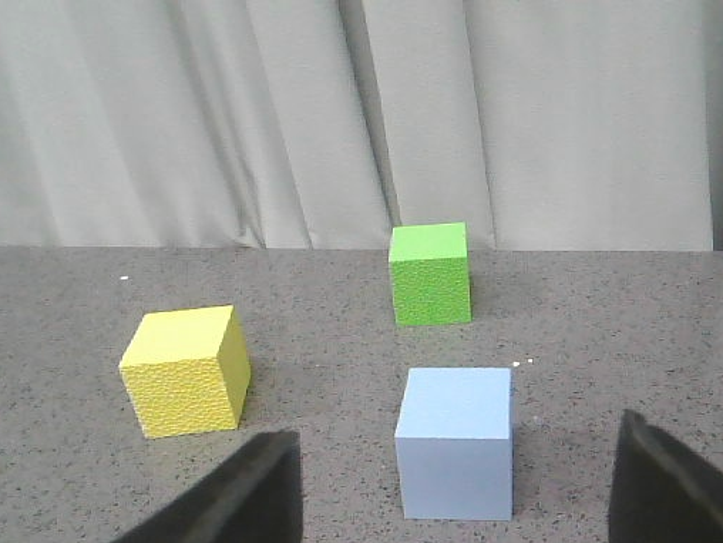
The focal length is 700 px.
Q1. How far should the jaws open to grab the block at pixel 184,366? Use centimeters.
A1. 8.3 centimeters.

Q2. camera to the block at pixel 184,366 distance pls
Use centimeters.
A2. 43.7 centimeters.

